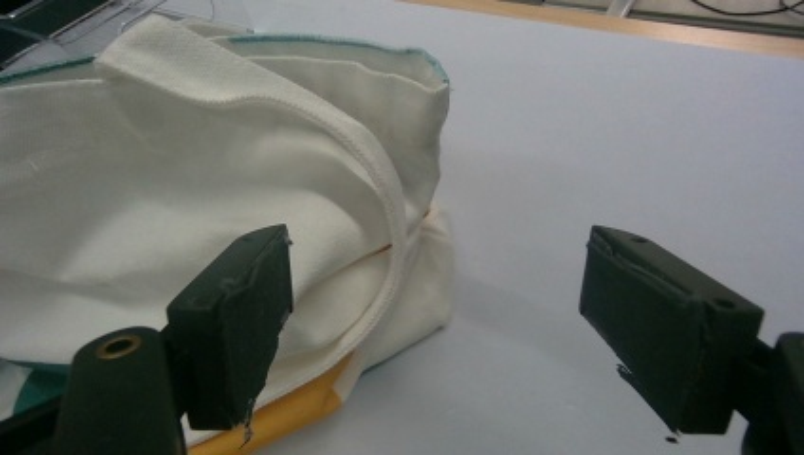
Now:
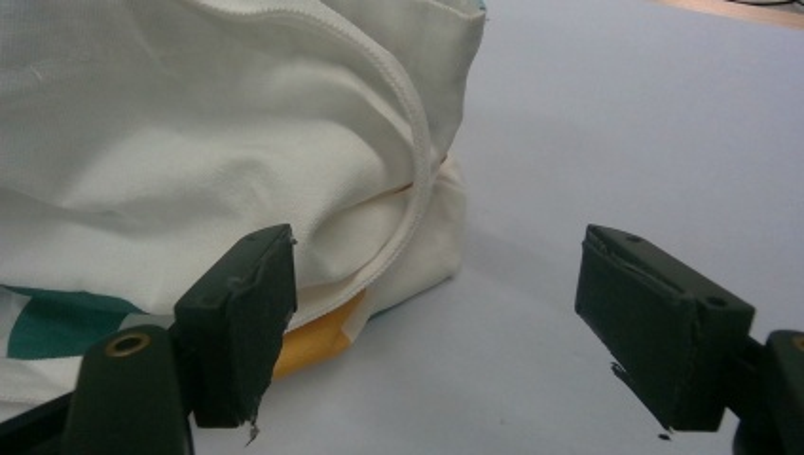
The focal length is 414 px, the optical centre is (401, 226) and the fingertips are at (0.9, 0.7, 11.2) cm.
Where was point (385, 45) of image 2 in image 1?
[357, 117]
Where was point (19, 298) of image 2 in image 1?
[22, 370]
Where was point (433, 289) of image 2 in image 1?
[424, 339]
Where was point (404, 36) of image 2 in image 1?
[375, 107]
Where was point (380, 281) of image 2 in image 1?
[369, 338]
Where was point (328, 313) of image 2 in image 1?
[316, 378]
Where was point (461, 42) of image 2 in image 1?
[428, 112]
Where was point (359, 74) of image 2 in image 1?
[338, 142]
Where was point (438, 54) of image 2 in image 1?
[408, 121]
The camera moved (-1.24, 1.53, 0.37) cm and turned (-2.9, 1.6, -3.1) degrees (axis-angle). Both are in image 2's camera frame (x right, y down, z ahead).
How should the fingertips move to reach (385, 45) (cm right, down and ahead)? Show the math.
Match in image 1: (357, 117)
Lens distortion: small
Without the rotation = (357, 117) rotated by (2.9, -1.6, 3.1) degrees = (351, 91)
Shift in y = 91 - 45 = 46 px
Pixels from centre = 91 - 226 = -135 px
Depth = (focal length * move down - pixels from centre * move ahead) / shift = (414 * 1.53 - (-135) * 0.37) / 46 = (633.42 - (-49.95)) / 46 = 683.37 / 46 = 14.9 cm
Right of the camera = (x - centre x) * depth / focal length = (385 - 401) * 14.9 / 414 = -0.6 cm
Down from the camera = (y - centre y) * depth / focal length = (45 - 226) * 14.9 / 414 = -6.5 cm
Offset = (right, down, depth) - fingertips = (-0.6, -6.5, 14.9) - (0.9, 0.7, 11.2) = (-1.5, -7.2, 3.7) cm
Is that point where the fingertips would close? no
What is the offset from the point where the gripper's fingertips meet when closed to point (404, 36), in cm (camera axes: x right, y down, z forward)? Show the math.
Match in image 1: (375, 107)
Lens distortion: small
Without the rotation = (375, 107) rotated by (2.9, -1.6, 3.1) degrees = (370, 82)
Shift in y = 82 - 36 = 46 px
Pixels from centre = 82 - 226 = -144 px
Depth = (focal length * move down - pixels from centre * move ahead) / shift = (414 * 1.53 - (-144) * 0.37) / 46 = (633.42 - (-53.28)) / 46 = 686.7 / 46 = 14.9 cm
Right of the camera = (x - centre x) * depth / focal length = (404 - 401) * 14.9 / 414 = 0.1 cm
Down from the camera = (y - centre y) * depth / focal length = (36 - 226) * 14.9 / 414 = -6.8 cm
Offset = (right, down, depth) - fingertips = (0.1, -6.8, 14.9) - (0.9, 0.7, 11.2) = (-0.8, -7.5, 3.7) cm
Is that point where the fingertips would close? no
